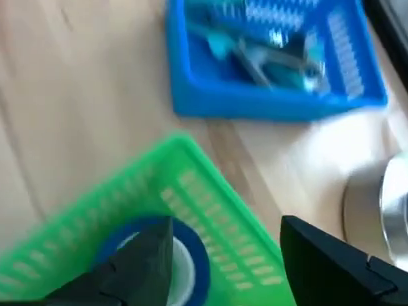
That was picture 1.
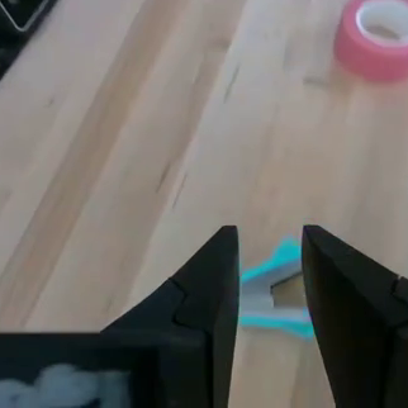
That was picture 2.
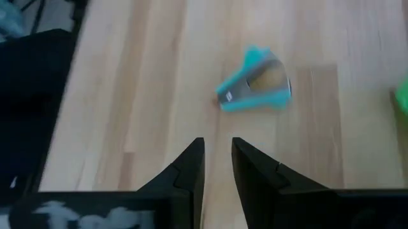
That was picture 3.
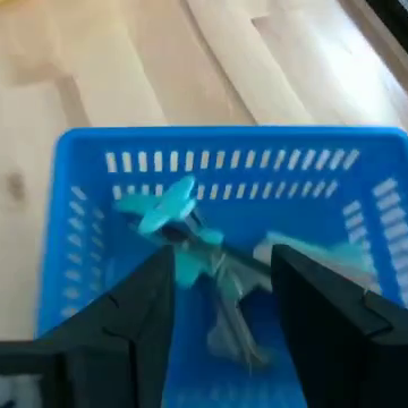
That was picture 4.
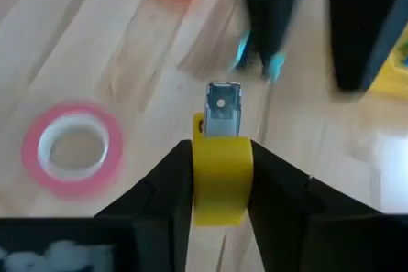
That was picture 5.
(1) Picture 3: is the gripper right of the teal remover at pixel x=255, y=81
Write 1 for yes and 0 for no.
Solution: 0
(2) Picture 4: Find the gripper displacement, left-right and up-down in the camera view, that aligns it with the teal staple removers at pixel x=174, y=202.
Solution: I'd say 20 mm left and 3 mm up.
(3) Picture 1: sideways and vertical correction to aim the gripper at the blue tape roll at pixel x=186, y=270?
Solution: The offset is 19 mm left and 48 mm down.
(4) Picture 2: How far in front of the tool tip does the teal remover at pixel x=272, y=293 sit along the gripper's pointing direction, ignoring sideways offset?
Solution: 80 mm more.
